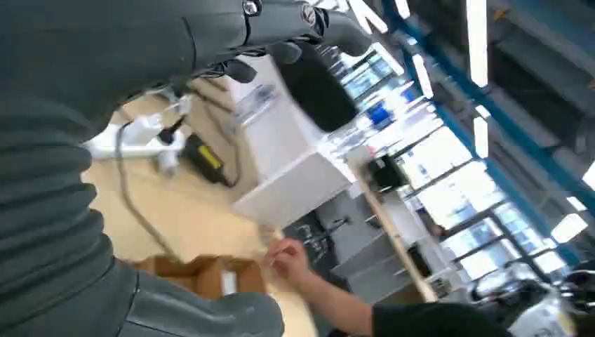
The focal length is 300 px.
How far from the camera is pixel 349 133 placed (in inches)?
27.99

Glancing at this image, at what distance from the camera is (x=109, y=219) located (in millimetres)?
416

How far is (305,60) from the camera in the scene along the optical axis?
2.267 feet
